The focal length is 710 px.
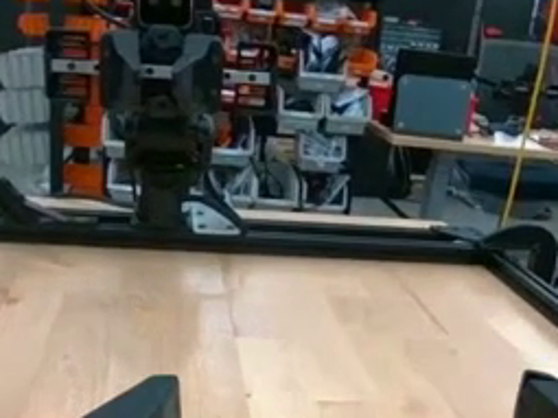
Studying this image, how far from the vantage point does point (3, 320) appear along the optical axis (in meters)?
0.538

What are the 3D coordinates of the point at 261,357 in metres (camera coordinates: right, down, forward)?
(-0.013, 0.112, 0.524)

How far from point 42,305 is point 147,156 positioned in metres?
0.205

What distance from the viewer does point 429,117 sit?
238.1 centimetres

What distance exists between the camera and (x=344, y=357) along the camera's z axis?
539mm

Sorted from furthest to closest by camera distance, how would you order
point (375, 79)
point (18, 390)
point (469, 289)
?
point (375, 79), point (469, 289), point (18, 390)

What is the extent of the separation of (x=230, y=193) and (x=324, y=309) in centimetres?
186.1

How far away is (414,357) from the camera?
551mm

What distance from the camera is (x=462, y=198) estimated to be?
3.295 meters

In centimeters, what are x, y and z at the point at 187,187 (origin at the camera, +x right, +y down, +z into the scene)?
(-9.5, -2.1, 74.0)

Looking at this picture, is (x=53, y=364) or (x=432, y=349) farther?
(x=432, y=349)

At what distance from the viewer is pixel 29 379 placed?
458 mm

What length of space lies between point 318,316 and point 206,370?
0.147 meters

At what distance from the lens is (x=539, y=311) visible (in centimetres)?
67.8

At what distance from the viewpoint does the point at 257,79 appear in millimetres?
2373

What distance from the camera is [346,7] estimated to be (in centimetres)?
238.1

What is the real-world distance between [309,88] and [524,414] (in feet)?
7.593

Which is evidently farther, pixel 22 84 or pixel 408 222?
pixel 22 84

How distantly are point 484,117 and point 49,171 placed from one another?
167.4 cm

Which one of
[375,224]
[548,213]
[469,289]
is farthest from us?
[548,213]

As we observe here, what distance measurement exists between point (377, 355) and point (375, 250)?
251 mm

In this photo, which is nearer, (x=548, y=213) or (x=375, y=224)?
(x=375, y=224)

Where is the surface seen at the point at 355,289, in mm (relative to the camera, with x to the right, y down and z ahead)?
(74, 79, 681)
